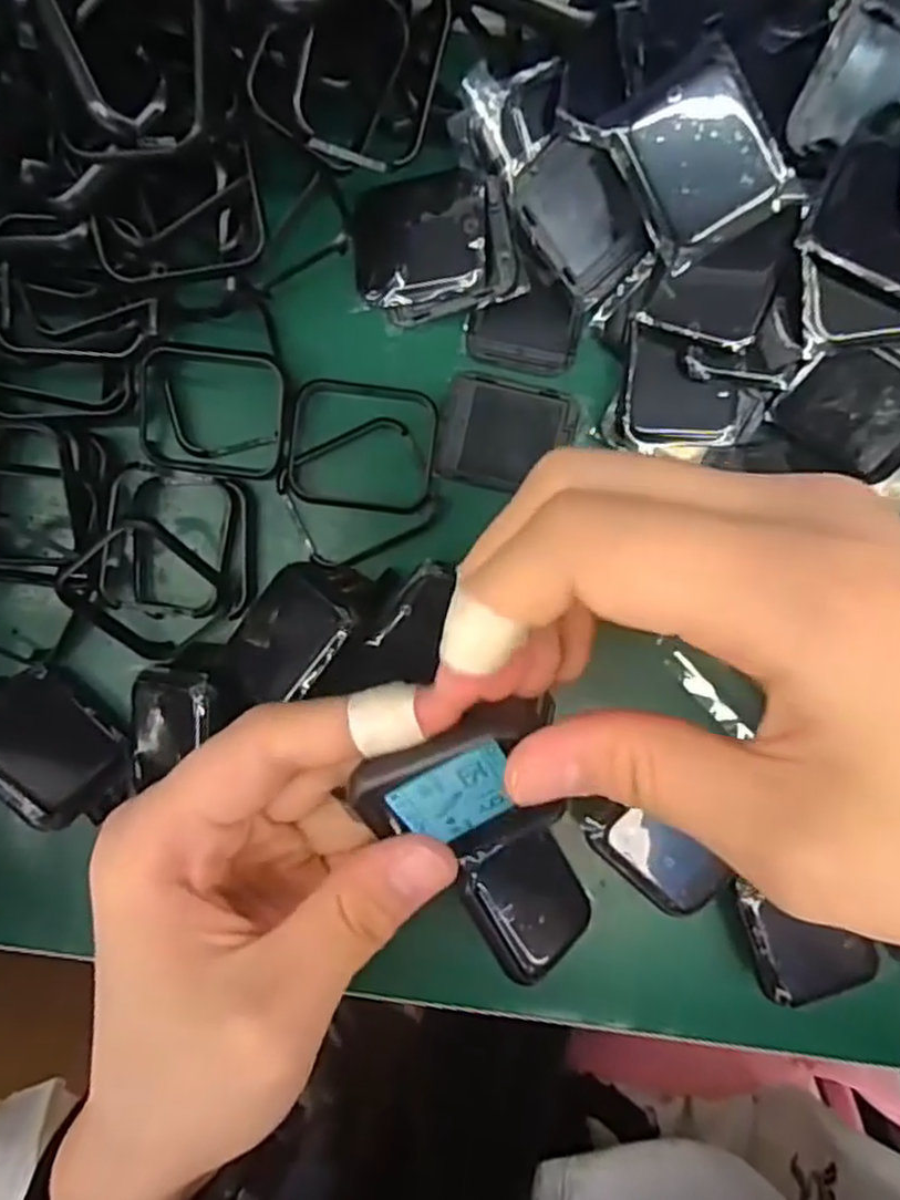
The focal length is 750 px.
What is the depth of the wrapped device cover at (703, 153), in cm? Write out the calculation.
Endpoints: (658, 81), (738, 233)
Real size ≈ 4.5 cm
Size in the image = √((738 − 658)² + (233 − 81)²) = 172 px
Distance = focal length × real size ÷ size in the image = 750 × 4.5 ÷ 172 = 19.6 cm
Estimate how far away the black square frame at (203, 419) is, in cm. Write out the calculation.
Endpoints: (138, 409), (285, 409)
Real size ≈ 4.4 cm
Size in the image = 285 − 138 = 147 px
Distance = focal length × real size ÷ size in the image = 750 × 4.4 ÷ 147 = 22.4 cm
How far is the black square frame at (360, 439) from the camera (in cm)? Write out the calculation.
Endpoints: (290, 438), (433, 456)
Real size ≈ 4.4 cm
Size in the image = √((433 − 290)² + (456 − 438)²) = 144 px
Distance = focal length × real size ÷ size in the image = 750 × 4.4 ÷ 144 = 22.9 cm
